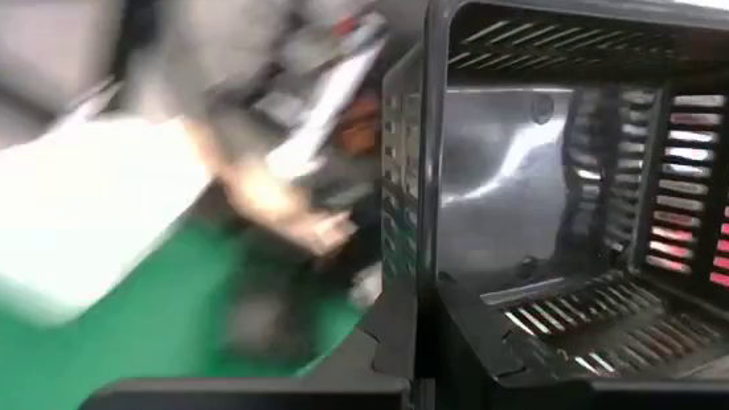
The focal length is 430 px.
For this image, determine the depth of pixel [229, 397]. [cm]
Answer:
3.6
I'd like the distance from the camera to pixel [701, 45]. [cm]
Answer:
14.1
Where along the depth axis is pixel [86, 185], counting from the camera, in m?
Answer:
0.448
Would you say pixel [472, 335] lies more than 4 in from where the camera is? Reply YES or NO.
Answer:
NO
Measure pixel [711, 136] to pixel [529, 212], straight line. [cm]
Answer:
9.5
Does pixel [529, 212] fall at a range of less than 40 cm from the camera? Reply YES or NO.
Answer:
YES
